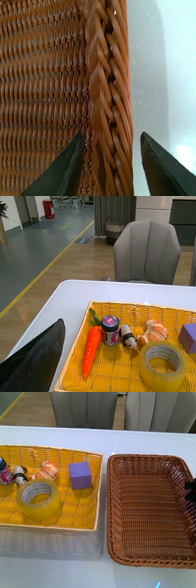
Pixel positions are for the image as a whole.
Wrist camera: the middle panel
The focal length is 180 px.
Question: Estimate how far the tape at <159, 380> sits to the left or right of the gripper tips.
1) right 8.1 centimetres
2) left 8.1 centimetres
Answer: 1

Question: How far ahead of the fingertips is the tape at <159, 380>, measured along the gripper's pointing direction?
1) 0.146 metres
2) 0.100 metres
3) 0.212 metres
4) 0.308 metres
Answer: 1

